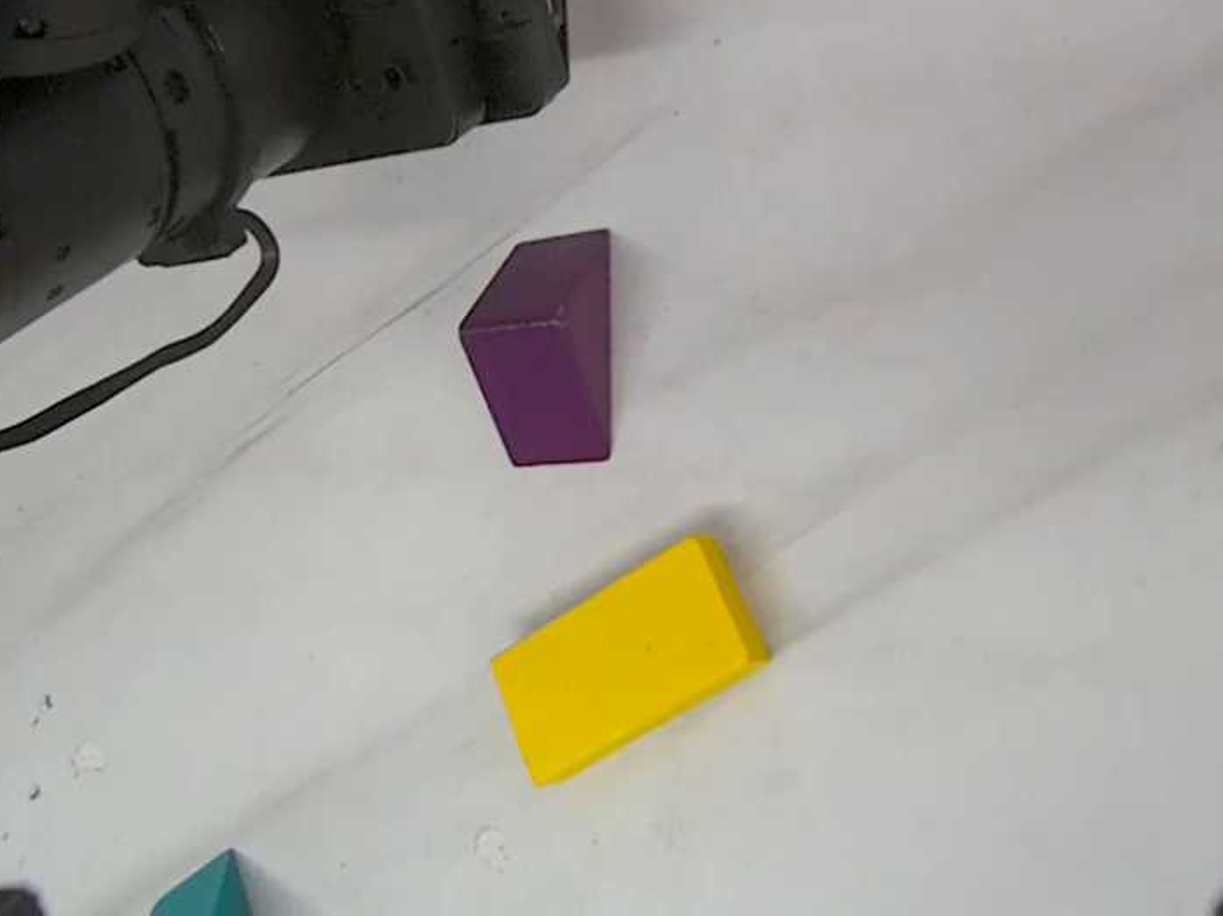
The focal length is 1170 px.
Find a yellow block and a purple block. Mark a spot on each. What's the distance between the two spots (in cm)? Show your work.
Yellow block: pixel (663, 637), depth ~ 26.7 cm
Purple block: pixel (536, 332), depth ~ 28.4 cm
Gap across the image ~ 7.1 cm
Depth gap = 28.4 - 26.7 = 1.7 cm
Distance = sqrt(gap across the image**2 + depth gap**2) = sqrt(7.1**2 + 1.7**2) = 7.3 cm
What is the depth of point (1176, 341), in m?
0.25
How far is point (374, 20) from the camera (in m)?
0.25
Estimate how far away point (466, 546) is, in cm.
31.2
